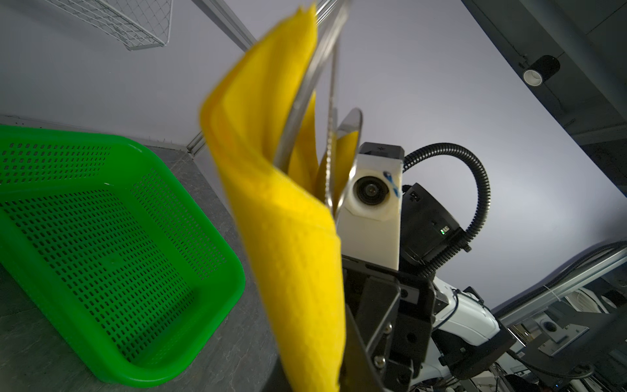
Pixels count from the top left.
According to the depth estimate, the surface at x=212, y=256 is 471 millimeters from the camera.
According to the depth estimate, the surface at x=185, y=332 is 359 millimeters from the camera.
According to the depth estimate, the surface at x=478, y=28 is 637 millimeters from the camera.
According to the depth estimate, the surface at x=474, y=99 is 658 millimeters from the camera.
